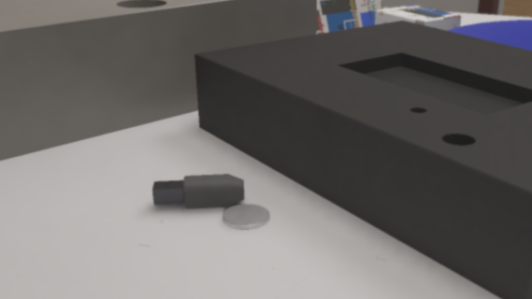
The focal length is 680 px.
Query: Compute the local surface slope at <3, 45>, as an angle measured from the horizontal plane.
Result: 90°
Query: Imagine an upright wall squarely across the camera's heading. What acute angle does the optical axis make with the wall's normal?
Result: 22°
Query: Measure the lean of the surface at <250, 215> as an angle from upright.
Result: 90°
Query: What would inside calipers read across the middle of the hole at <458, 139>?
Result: 1.2cm
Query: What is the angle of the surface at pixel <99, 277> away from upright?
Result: 90°
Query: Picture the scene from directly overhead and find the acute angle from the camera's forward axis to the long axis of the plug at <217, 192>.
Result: 87°
